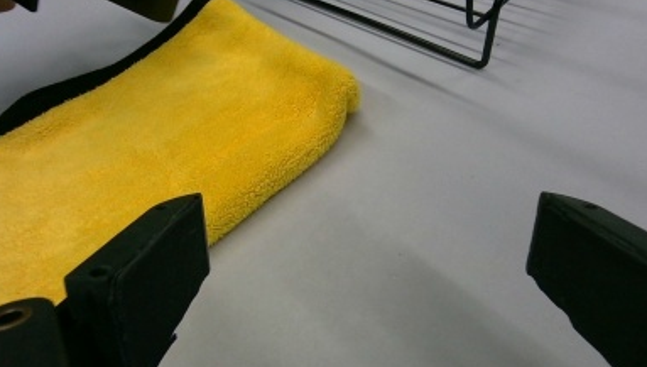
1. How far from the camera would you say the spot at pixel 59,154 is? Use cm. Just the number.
20.9
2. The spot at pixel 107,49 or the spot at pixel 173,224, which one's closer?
spot at pixel 173,224
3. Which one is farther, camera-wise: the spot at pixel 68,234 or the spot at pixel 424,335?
spot at pixel 68,234
